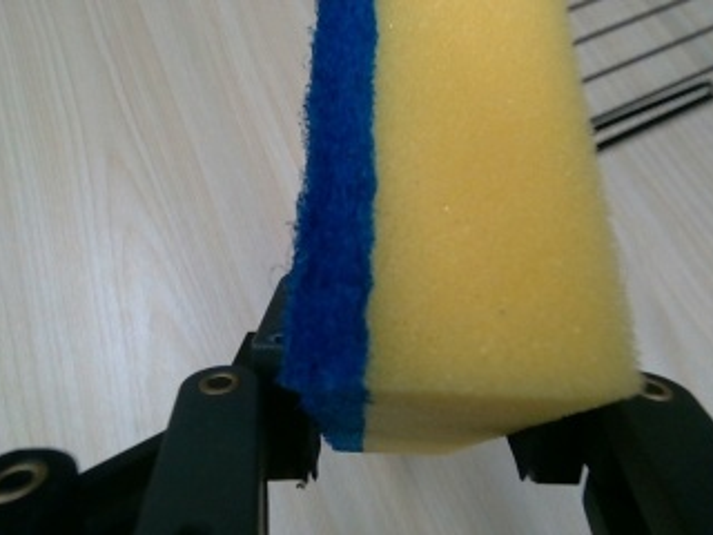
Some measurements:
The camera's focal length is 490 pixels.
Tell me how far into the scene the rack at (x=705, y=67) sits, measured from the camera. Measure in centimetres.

Approx. 24.2 cm.

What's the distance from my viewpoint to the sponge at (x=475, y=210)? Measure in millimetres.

Approx. 53 mm.

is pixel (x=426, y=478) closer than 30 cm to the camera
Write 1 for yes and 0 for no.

1

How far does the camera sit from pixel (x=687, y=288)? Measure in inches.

Approx. 7.9 in.

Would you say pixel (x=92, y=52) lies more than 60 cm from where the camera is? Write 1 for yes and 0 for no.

0

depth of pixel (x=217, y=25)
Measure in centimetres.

Approx. 25.9 cm.

